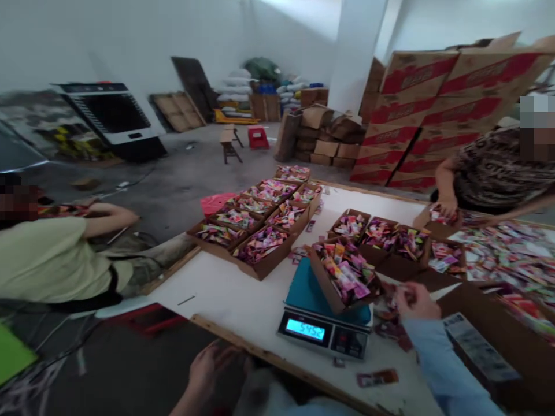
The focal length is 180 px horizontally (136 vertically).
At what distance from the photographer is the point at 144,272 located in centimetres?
92.7

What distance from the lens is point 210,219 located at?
848 millimetres

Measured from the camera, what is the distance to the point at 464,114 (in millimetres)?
1372

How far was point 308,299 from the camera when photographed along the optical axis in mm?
624

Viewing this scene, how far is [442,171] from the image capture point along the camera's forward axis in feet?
2.896

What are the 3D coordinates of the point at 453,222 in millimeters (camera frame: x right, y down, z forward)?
(876, 96, 806)

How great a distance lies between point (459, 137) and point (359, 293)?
2187 mm

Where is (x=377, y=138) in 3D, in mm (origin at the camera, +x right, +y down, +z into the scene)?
(1159, -1061, 1965)

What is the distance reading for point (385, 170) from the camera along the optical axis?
7.375 ft

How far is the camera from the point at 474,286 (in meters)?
0.364

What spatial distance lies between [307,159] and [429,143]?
186.4 centimetres

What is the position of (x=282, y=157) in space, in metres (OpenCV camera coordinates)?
(0.105, -1.161, 3.159)

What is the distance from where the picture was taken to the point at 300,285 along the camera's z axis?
641 millimetres

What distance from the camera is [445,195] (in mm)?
859
